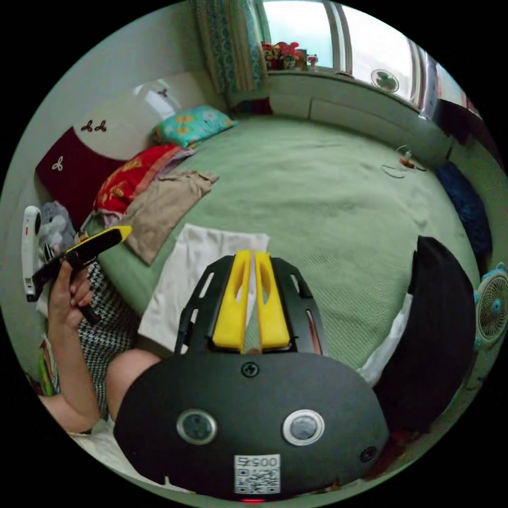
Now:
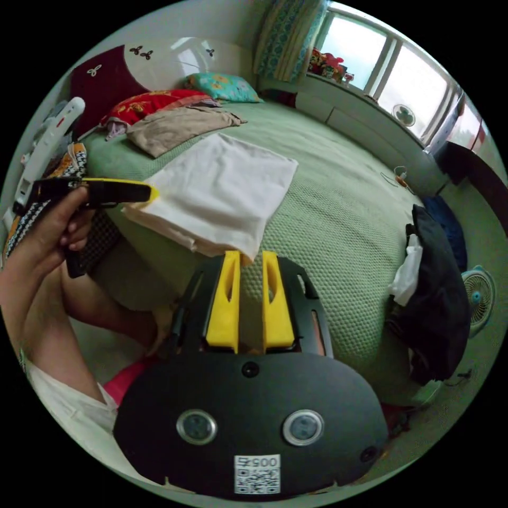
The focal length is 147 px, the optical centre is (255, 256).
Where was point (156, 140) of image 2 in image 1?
[143, 243]
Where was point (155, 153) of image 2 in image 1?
[147, 259]
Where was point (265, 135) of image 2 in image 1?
[236, 195]
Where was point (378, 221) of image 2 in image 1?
[370, 277]
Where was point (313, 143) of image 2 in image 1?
[292, 176]
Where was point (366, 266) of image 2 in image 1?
[340, 349]
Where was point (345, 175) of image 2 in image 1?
[331, 217]
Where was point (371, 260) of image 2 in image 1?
[348, 339]
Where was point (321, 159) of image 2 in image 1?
[302, 205]
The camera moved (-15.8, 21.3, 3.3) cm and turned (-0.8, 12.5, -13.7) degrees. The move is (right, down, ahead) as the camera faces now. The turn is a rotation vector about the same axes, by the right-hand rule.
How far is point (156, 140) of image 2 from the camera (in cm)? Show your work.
In image 1: (143, 243)
Lens distortion: too large to triangulate
Depth by eye ≈ 32.6 cm
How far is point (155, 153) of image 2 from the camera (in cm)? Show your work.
In image 1: (147, 259)
Lens distortion: too large to triangulate
Depth by eye ≈ 31.6 cm
